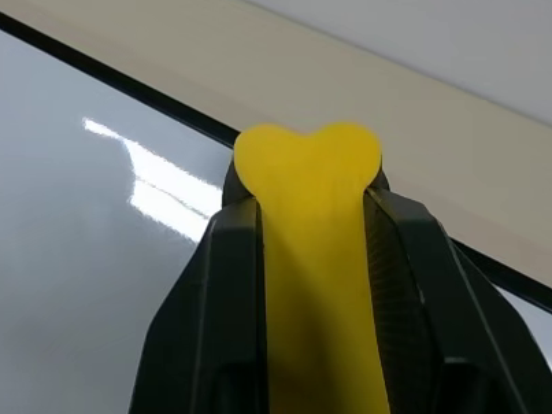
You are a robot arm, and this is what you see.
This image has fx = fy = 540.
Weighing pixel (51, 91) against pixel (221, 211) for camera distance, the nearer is pixel (221, 211).
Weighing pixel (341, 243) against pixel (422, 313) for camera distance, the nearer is pixel (422, 313).
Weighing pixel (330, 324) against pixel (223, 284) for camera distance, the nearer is pixel (223, 284).
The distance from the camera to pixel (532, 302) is 12.7 cm.
